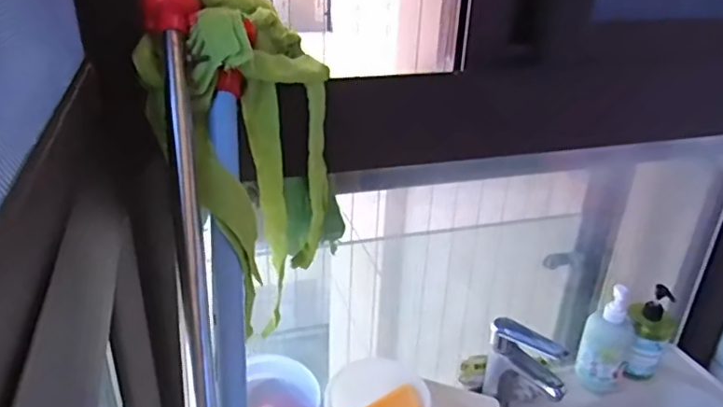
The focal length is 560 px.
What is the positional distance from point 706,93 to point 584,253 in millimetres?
322

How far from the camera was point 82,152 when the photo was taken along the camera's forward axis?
55.8 cm

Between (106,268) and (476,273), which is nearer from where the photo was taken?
(106,268)

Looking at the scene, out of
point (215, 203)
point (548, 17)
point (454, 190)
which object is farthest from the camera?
point (454, 190)

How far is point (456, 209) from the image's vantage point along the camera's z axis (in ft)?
3.29

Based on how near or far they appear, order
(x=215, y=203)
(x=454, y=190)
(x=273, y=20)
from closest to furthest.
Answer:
(x=215, y=203) → (x=273, y=20) → (x=454, y=190)

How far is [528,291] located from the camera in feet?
3.72

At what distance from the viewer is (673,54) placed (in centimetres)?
80.2

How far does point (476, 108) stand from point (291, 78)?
0.38 metres

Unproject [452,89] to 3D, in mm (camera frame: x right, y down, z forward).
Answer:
(137, -172, 850)

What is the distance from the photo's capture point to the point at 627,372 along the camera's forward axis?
0.97m

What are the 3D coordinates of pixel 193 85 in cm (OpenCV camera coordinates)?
(-15.7, -11.0, 52.3)

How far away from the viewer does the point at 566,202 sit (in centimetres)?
106.8

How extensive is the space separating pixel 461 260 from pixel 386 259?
0.15 meters

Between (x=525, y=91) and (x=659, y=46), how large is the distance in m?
0.19

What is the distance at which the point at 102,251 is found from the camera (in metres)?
0.55

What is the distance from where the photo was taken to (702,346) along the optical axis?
3.556ft

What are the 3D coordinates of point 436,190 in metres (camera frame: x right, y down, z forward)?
(0.128, -0.022, 0.970)

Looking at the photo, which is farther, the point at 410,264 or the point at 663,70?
the point at 410,264

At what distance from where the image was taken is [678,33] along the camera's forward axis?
0.77 meters

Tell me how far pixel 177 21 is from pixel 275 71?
102 mm

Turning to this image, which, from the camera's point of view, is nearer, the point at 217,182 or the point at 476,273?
the point at 217,182

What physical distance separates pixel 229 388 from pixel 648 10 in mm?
1292
